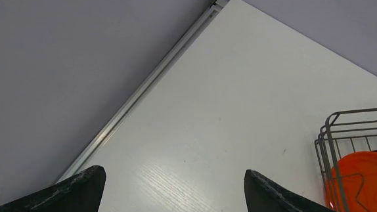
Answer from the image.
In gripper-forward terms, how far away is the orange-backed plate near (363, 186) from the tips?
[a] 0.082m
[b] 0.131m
[b] 0.131m

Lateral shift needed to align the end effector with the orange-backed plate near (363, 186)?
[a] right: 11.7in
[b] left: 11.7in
[a] right: 11.7in

